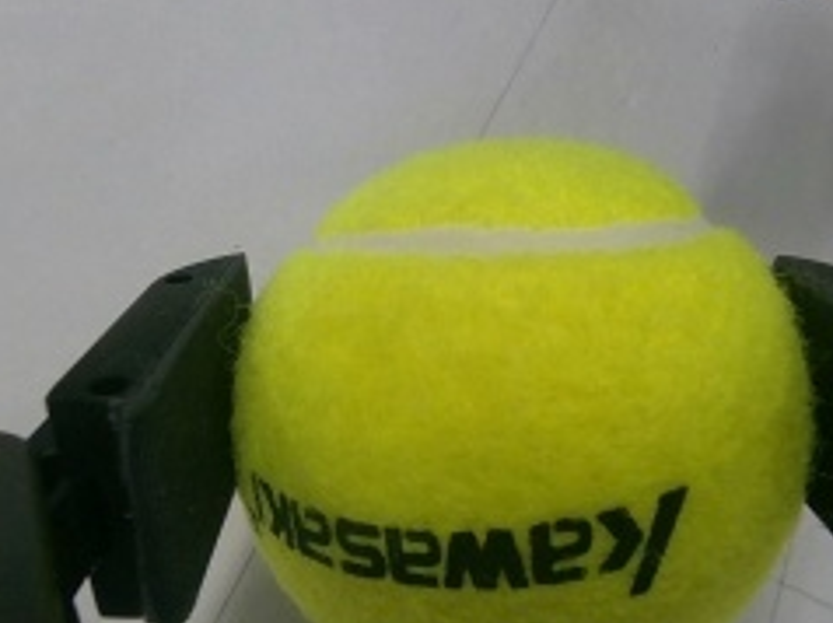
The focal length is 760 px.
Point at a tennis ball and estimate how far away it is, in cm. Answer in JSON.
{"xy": [523, 414], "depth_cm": 7.0}
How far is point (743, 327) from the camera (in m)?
0.079
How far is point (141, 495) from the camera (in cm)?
7.3
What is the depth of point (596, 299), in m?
0.073
